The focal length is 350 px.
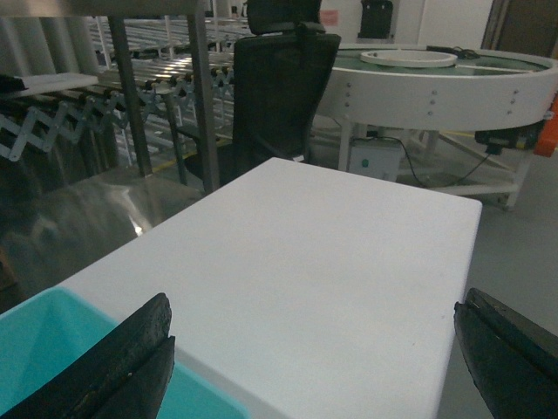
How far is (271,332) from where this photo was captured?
1.366ft

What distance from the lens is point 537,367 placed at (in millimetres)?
74

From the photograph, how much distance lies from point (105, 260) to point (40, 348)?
23.6cm

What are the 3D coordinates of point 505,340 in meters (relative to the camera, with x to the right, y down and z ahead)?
(0.052, 0.029, 0.083)

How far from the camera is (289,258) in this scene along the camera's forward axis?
0.545m

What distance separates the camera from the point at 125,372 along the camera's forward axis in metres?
0.076

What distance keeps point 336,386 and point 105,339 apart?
0.323 m

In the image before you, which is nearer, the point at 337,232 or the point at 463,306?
the point at 463,306

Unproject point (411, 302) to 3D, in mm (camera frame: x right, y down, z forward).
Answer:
(166, 111, 465)

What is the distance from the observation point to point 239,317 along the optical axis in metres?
0.437

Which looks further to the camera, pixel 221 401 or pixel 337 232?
pixel 337 232

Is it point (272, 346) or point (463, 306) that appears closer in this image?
point (463, 306)

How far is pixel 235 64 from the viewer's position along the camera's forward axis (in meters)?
1.105

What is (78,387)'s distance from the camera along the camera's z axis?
2.59 inches

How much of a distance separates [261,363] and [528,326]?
334 millimetres

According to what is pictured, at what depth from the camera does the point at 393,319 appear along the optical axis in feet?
1.432

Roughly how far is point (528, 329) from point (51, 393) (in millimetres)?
100

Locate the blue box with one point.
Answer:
(52, 350)
